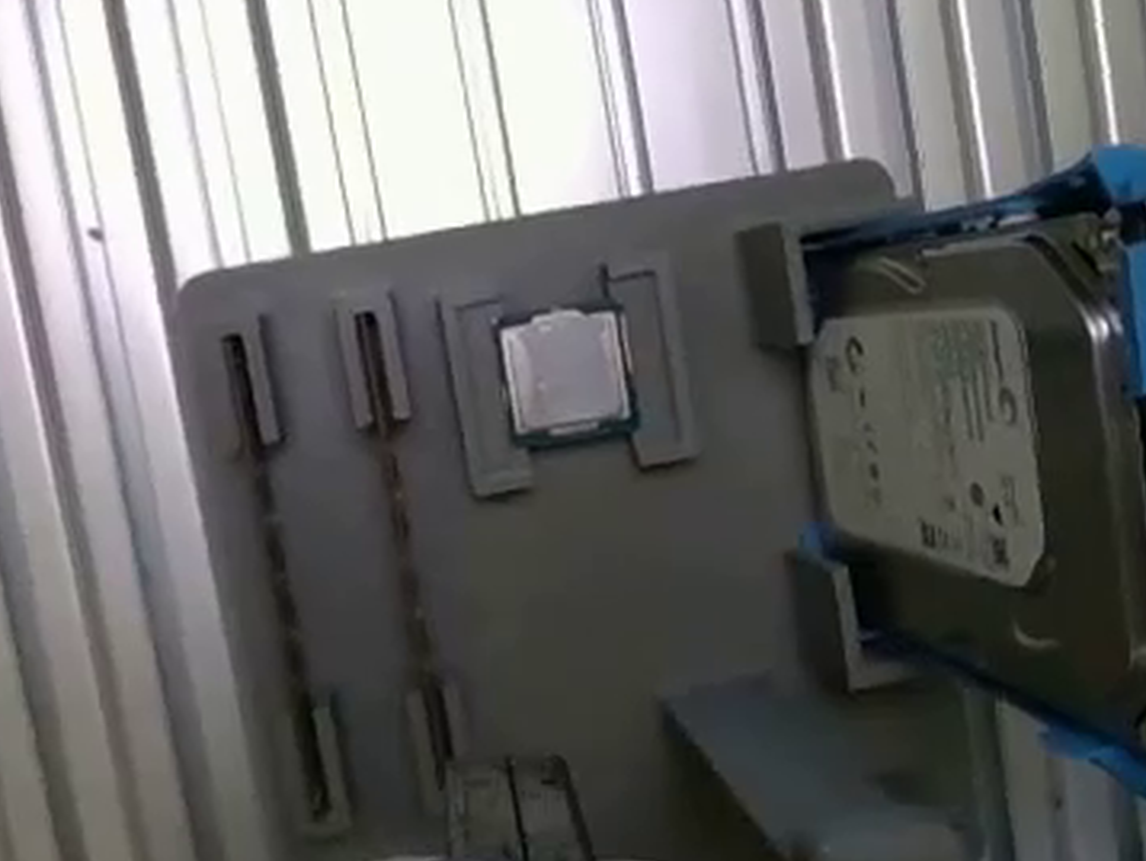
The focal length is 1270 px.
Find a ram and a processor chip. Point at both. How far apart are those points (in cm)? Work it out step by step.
Ram: at (398, 564), depth ~ 36.1 cm
Processor chip: at (564, 379), depth ~ 34.9 cm
Offset in the image plane ~ 7.0 cm
Depth offset = 36.1 - 34.9 = 1.2 cm
Total distance = sqrt(offset in the image plane**2 + depth offset**2) = sqrt(7.0**2 + 1.2**2) = 7.1 cm
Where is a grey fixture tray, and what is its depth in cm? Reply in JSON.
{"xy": [670, 628], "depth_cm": 36.6}
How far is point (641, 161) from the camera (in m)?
0.362
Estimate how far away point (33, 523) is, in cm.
36.7
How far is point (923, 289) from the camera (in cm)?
27.7
